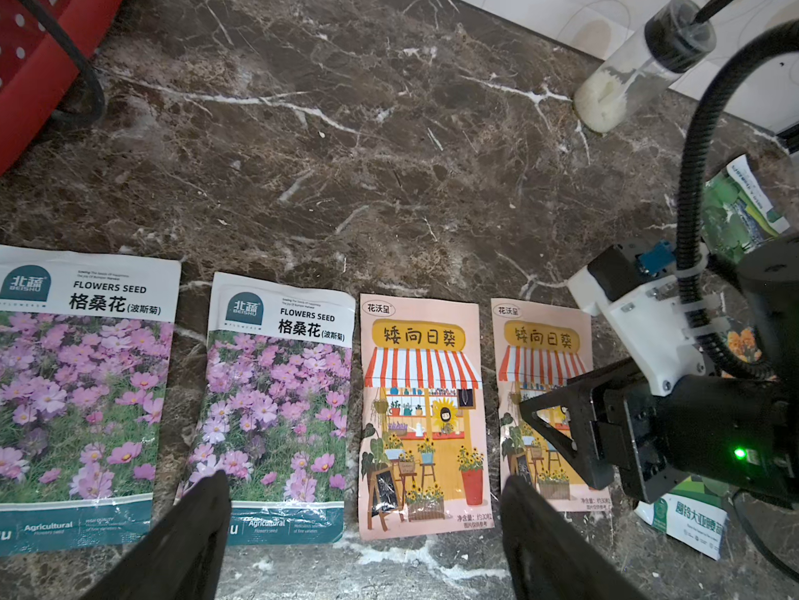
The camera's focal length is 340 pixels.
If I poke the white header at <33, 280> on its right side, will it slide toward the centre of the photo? No.
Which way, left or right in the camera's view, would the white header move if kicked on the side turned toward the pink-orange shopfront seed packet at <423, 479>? Left.
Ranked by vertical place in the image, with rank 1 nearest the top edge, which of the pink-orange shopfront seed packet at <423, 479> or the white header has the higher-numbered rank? The pink-orange shopfront seed packet.
